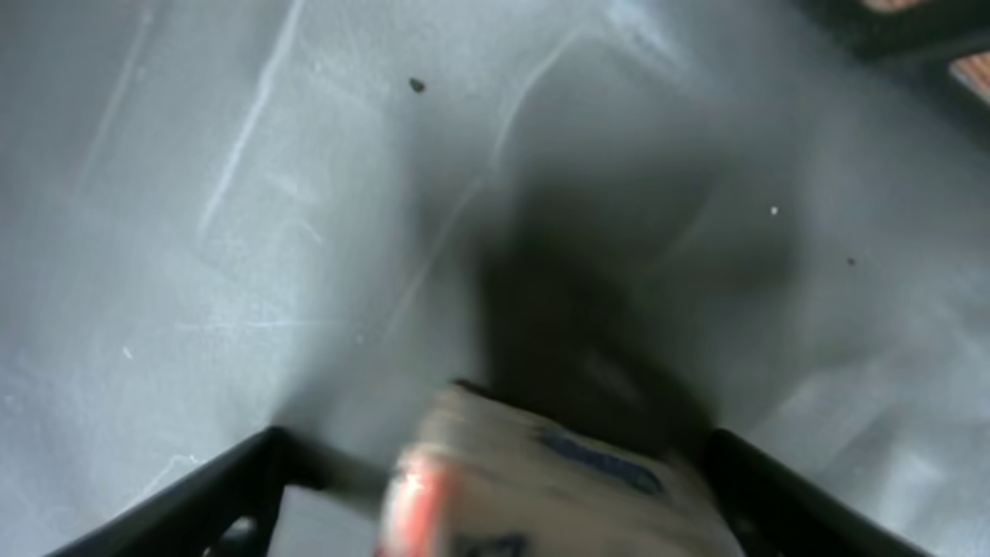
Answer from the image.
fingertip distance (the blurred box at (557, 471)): 0.02 m
